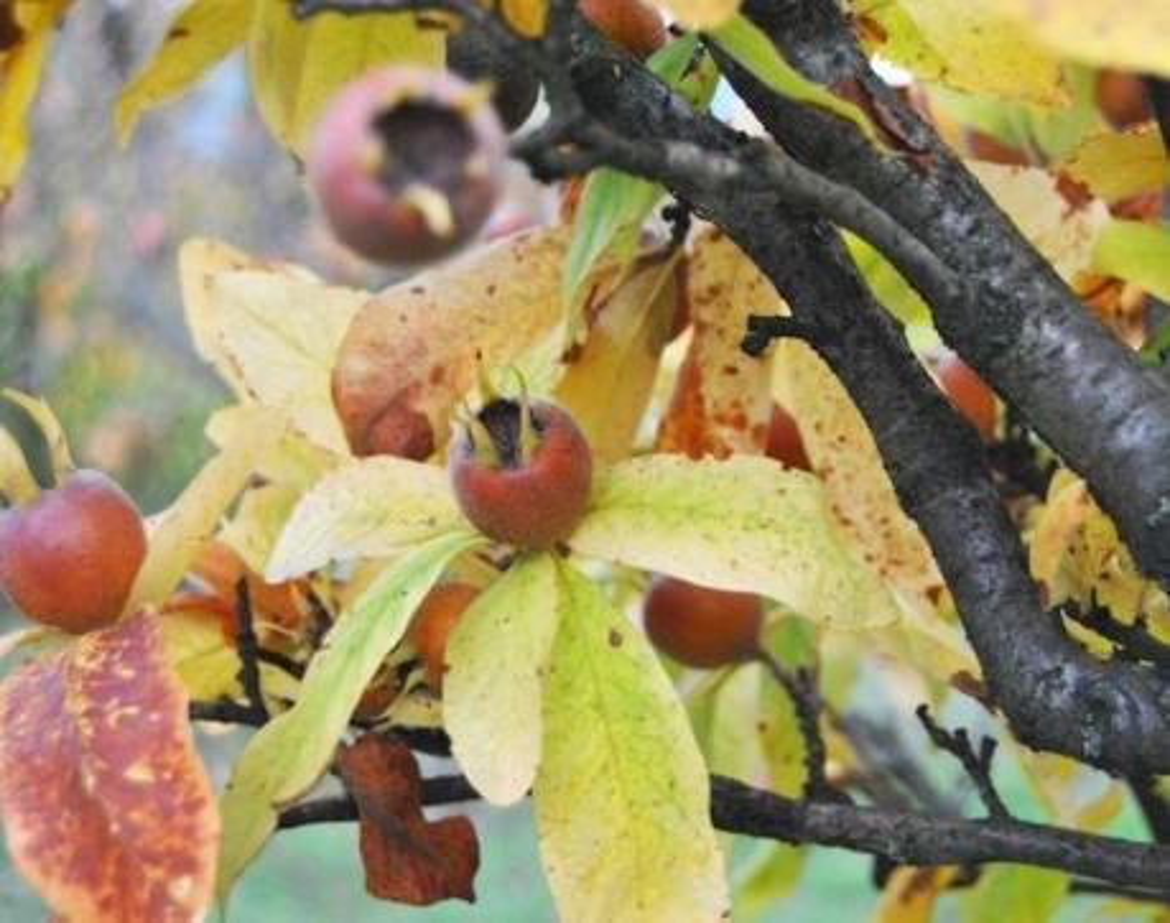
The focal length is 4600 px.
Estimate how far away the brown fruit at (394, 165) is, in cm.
81.6
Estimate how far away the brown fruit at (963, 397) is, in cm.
111.4
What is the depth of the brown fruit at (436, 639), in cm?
102.3
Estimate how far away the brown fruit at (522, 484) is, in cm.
98.3
